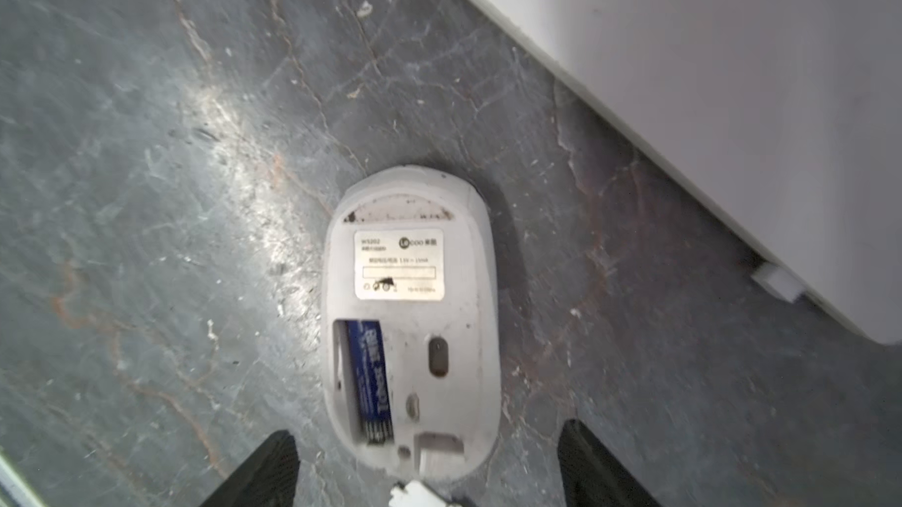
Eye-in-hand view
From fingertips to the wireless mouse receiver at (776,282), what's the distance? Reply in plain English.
About 14.2 centimeters.
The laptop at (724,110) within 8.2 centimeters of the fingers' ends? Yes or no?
no
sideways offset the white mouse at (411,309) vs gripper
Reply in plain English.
Best guess: 0.3 centimeters left.
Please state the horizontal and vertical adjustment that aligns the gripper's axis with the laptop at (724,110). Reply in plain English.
Shift 9.6 centimeters right and 8.3 centimeters up.
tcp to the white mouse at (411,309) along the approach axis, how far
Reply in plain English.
Roughly 1.8 centimeters.
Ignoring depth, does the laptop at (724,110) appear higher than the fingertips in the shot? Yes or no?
Yes.
